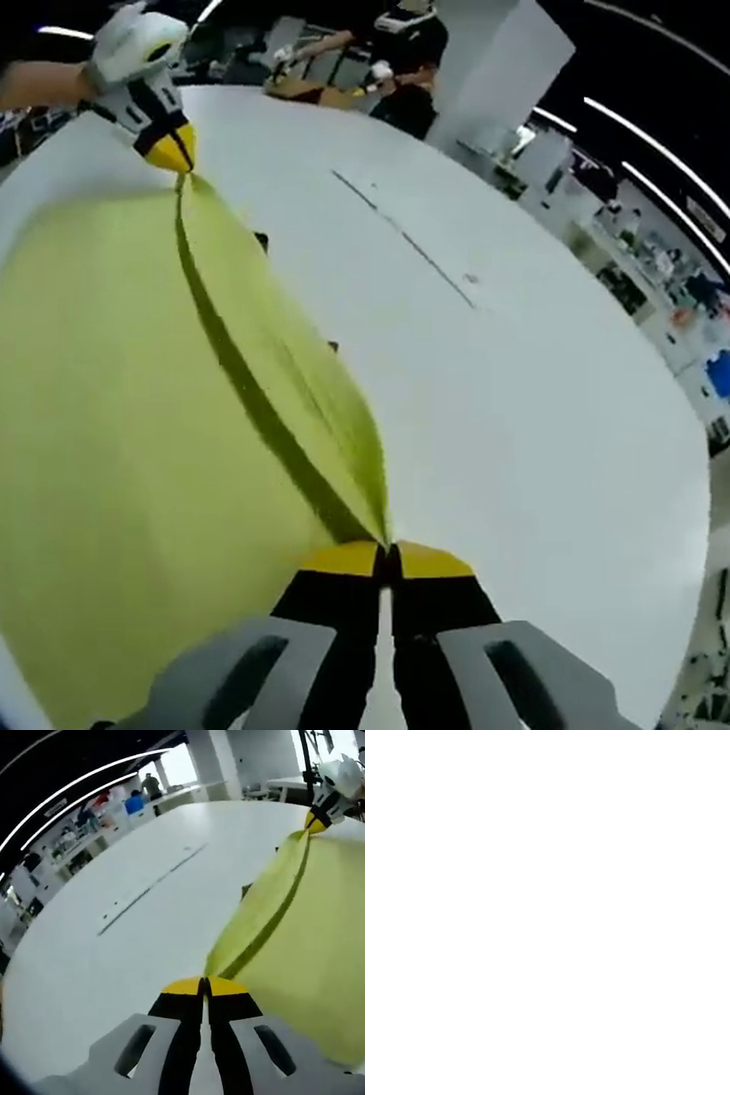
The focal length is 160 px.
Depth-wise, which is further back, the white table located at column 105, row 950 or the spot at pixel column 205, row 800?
Of the white table located at column 105, row 950 and the spot at pixel column 205, row 800, the one with the larger depth is the spot at pixel column 205, row 800.
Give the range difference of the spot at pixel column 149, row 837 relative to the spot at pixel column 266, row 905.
The depth of the spot at pixel column 149, row 837 exceeds that of the spot at pixel column 266, row 905 by 373 millimetres.
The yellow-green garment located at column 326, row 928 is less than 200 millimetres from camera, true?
Yep.
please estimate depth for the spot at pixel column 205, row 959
From the lens, the spot at pixel column 205, row 959 is about 159 millimetres away.
